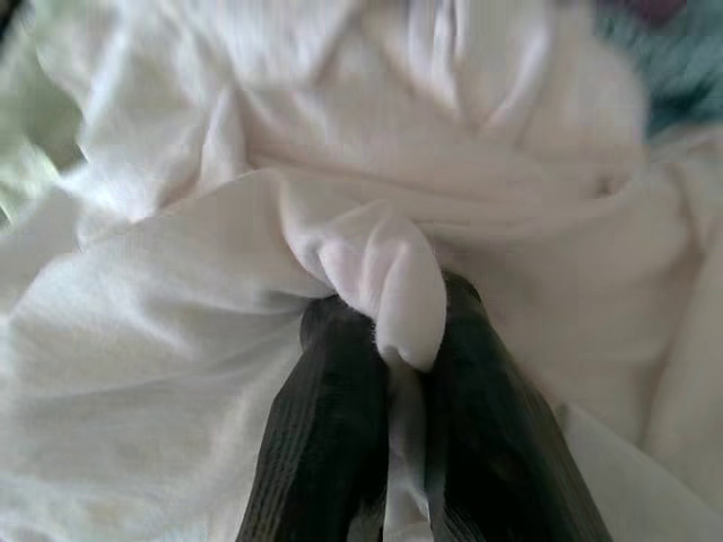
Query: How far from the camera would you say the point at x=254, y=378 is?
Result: ~9.3 cm.
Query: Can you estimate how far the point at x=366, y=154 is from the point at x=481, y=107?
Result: ~2.7 cm.
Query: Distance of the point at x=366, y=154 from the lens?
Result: ~9.6 cm.
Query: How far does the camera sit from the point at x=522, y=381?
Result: ~6.1 cm.
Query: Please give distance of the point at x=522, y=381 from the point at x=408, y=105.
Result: ~6.3 cm.
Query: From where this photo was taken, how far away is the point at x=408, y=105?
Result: ~9.8 cm.
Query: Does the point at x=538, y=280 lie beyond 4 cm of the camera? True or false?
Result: True.
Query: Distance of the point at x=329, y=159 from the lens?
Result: ~9.8 cm.
